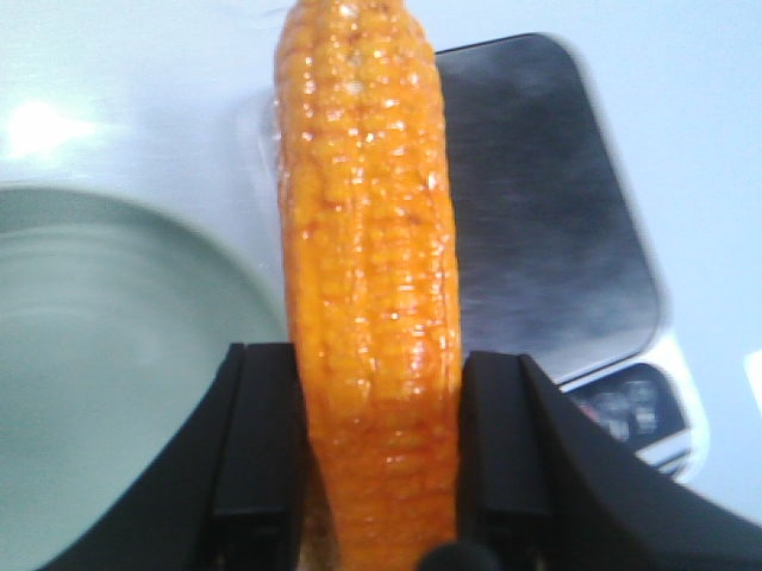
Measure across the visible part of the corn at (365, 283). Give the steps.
Physical size ≈ 3.1 cm
Opposite edges: (285, 290), (456, 277)
Size in the image = √((456 - 285)² + (290 - 277)²) = 171 px
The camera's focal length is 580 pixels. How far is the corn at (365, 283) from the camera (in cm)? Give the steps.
Distance = focal length × physical size / size in the image = 580 × 3.1 / 171 = 10.5 cm
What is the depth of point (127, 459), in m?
0.205
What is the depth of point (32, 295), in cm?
20.9
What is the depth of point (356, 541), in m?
0.100
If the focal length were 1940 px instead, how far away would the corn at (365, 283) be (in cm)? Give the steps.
Distance = focal length × physical size / size in the image = 1940 × 3.1 / 171 = 35.2 cm
